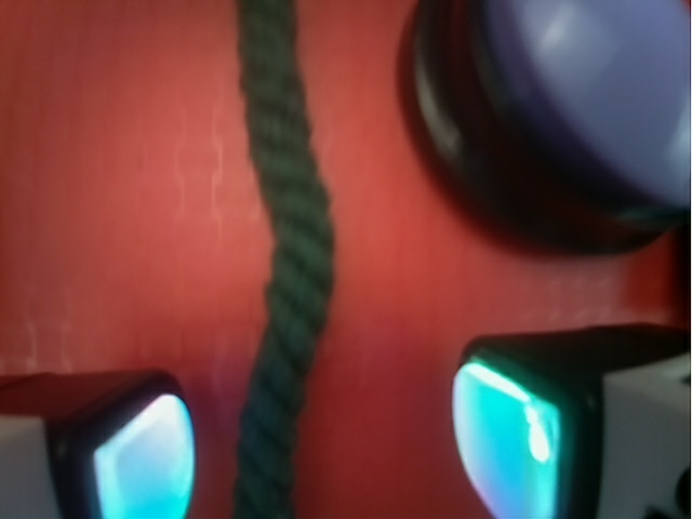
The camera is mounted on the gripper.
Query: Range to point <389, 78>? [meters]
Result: 0.096 m
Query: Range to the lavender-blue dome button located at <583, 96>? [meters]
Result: 0.062 m
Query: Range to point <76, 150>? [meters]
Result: 0.087 m
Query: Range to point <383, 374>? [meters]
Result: 0.091 m
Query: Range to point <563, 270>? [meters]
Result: 0.097 m
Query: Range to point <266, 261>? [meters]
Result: 0.090 m
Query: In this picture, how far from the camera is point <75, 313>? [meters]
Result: 0.085 m
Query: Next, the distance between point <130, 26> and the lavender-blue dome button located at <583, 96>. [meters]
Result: 0.111 m
